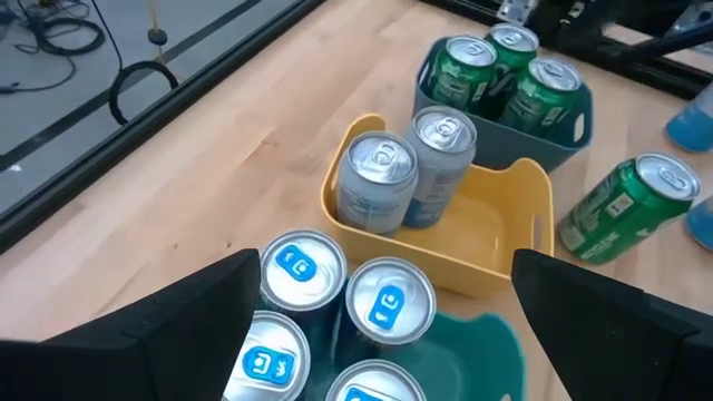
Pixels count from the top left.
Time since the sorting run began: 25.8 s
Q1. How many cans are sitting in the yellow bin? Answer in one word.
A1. Two

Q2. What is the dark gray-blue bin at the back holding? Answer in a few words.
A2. Green cans

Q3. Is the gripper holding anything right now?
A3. No, its dark fingers are open and do not appear to be holding anything.

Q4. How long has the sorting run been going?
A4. The sorting run has been going for 25.8 seconds.

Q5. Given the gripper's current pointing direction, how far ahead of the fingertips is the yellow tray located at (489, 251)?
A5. Something like 251 millimetres.

